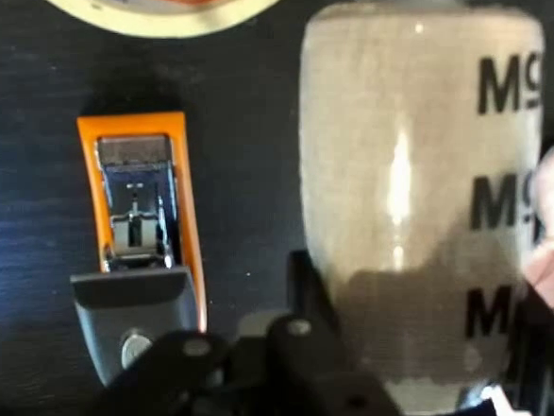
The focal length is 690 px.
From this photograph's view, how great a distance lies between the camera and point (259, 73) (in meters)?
0.236

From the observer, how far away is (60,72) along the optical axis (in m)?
0.225

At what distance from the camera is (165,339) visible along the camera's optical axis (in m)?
0.120

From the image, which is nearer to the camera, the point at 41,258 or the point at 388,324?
the point at 388,324

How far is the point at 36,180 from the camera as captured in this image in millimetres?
254

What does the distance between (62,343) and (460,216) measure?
24.1 cm

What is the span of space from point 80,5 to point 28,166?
8.4 cm

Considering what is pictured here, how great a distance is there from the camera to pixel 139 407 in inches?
3.99

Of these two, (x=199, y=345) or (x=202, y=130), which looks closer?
(x=199, y=345)

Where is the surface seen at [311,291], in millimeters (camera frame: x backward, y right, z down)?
(-145, 7, 18)

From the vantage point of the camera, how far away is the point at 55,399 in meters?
0.353

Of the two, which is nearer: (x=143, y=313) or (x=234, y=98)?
(x=143, y=313)

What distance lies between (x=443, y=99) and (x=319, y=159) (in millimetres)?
28

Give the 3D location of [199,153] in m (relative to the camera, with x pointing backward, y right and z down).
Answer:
(-0.256, -0.029, -0.020)

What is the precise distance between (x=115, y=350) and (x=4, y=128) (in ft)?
0.304

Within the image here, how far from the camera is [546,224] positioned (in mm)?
271

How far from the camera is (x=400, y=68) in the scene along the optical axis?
12.8cm

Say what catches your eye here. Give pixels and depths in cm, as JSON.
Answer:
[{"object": "stapler", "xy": [142, 237], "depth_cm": 21.2}, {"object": "tape", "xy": [160, 6], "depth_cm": 19.3}]
